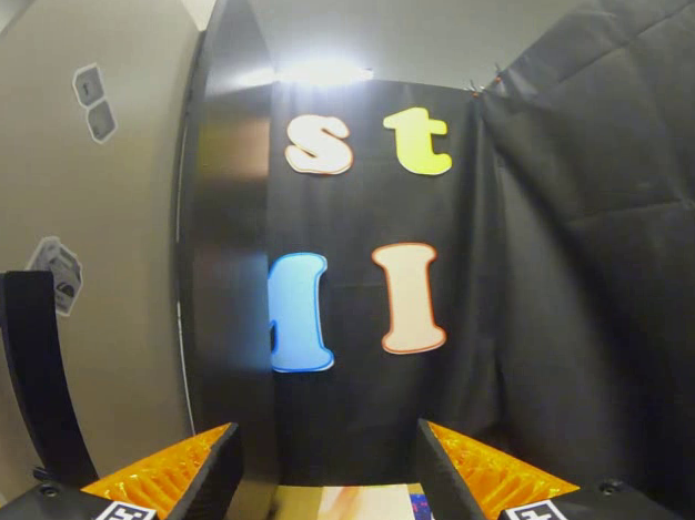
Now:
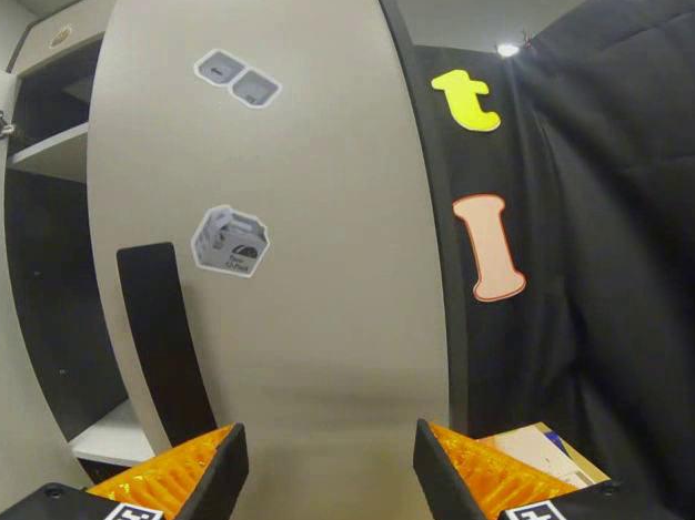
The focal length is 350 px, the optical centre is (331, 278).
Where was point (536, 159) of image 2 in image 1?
[487, 205]
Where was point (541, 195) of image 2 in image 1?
[486, 245]
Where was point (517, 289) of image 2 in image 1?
[436, 344]
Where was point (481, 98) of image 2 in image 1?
[436, 138]
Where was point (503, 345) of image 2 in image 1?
[412, 400]
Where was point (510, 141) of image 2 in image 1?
[460, 186]
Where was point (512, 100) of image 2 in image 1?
[474, 141]
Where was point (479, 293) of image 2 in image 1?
[387, 344]
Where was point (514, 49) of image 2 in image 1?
[485, 84]
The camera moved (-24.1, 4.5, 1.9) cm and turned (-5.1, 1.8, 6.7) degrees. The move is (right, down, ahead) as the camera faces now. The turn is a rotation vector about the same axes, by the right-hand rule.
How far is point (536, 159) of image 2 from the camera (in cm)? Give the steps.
In image 1: (487, 205)
Lens distortion: too large to triangulate
Estimated depth ≈ 87.0 cm
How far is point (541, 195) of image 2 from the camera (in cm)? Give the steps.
In image 1: (486, 245)
Lens distortion: too large to triangulate
Estimated depth ≈ 86.9 cm
